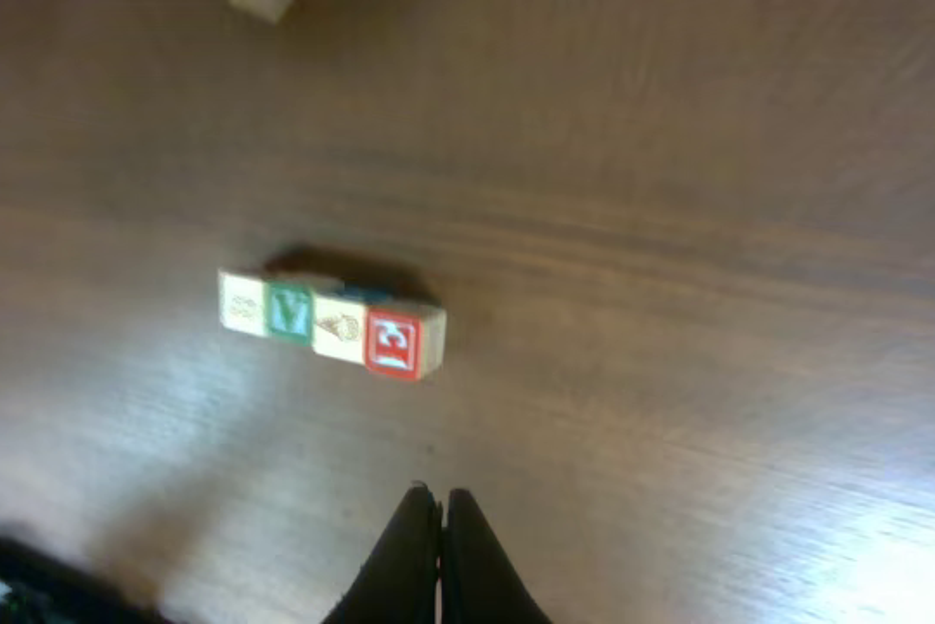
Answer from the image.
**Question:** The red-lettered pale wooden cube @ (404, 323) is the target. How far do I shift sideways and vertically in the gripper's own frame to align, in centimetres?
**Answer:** 1.6 cm left, then 4.2 cm down.

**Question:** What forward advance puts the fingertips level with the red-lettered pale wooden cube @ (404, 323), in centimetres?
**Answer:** 16.0 cm.

